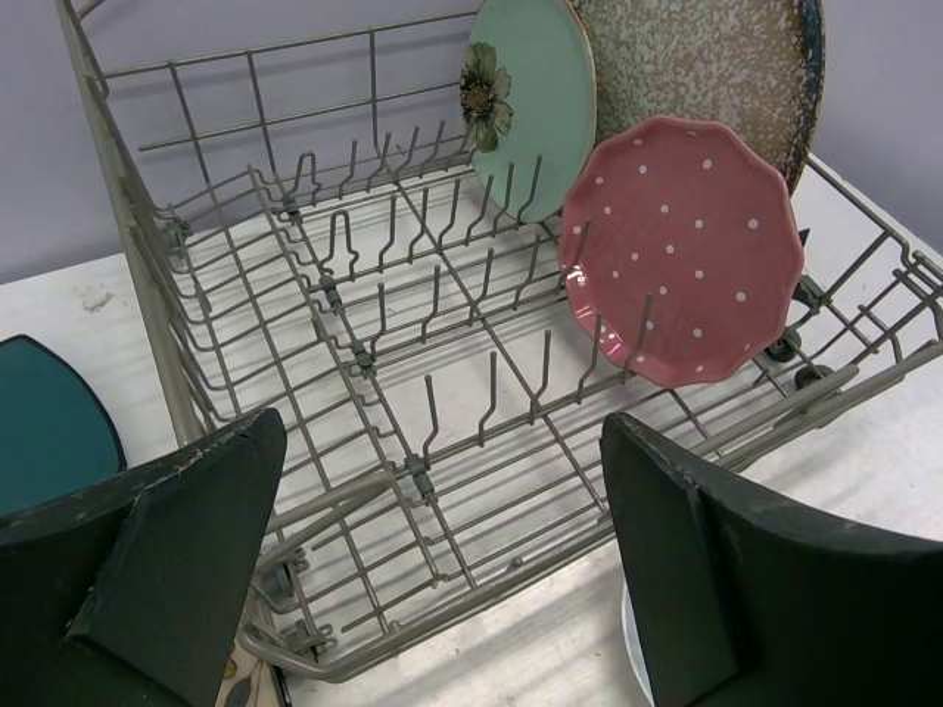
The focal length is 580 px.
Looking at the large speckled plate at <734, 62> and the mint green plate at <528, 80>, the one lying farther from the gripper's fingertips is the mint green plate.
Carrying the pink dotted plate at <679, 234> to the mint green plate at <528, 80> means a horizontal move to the left in the frame.
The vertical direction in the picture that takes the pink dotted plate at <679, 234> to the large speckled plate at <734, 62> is up.
